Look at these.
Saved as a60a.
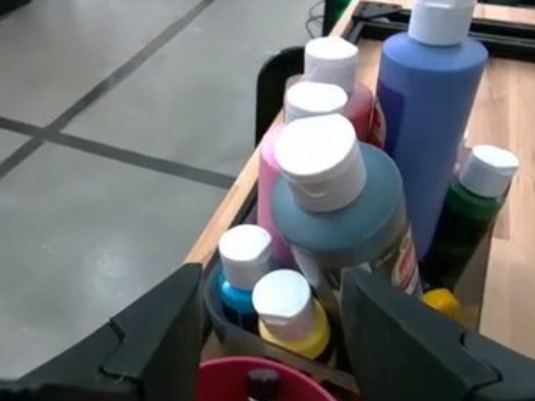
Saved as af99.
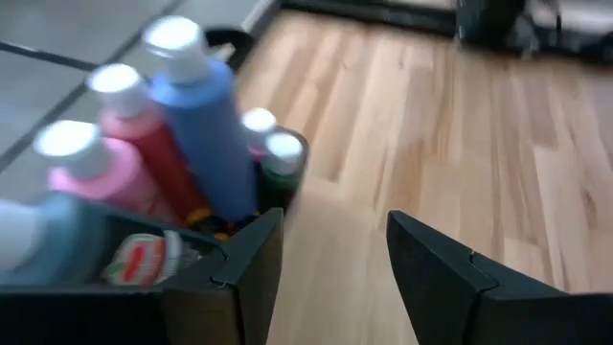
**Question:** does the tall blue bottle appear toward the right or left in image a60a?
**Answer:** right

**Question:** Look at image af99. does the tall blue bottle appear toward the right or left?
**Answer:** left

